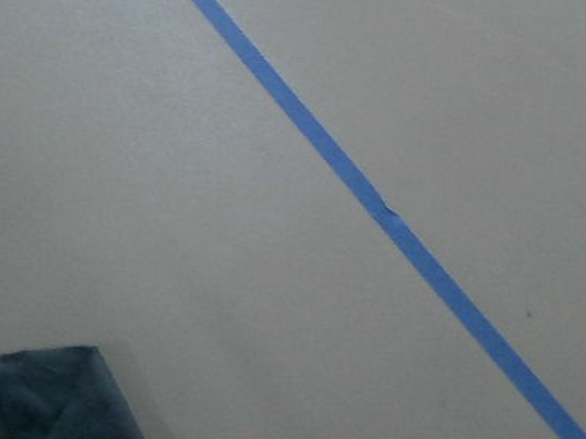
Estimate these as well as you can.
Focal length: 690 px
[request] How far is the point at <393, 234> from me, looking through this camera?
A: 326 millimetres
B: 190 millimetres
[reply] A: 326 millimetres
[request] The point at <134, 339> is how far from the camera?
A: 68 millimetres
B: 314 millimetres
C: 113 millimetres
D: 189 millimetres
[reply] B: 314 millimetres
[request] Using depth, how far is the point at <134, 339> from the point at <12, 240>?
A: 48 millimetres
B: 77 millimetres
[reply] B: 77 millimetres
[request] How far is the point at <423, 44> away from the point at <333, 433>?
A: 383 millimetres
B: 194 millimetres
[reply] B: 194 millimetres
